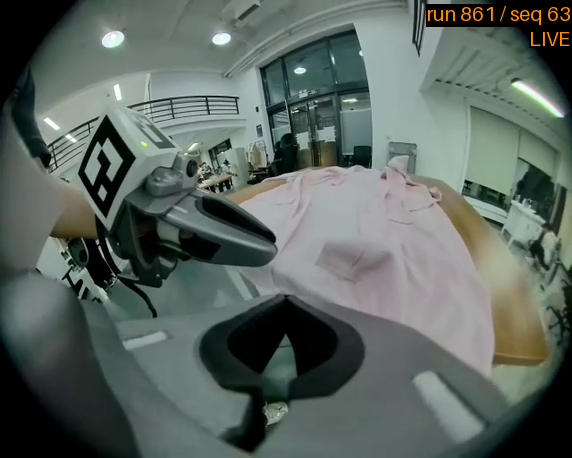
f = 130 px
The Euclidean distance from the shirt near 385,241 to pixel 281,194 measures 344 mm.
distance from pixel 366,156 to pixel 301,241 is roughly 3978 mm
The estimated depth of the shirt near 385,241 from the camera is 187 mm.
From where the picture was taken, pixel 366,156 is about 2999 mm away.
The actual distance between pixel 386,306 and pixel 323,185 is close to 463 mm.
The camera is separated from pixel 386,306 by 117 mm.
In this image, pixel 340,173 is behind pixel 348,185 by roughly 118 mm.
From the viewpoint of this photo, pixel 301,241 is 230 mm away.
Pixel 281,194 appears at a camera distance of 447 mm.
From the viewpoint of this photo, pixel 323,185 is 502 mm away.
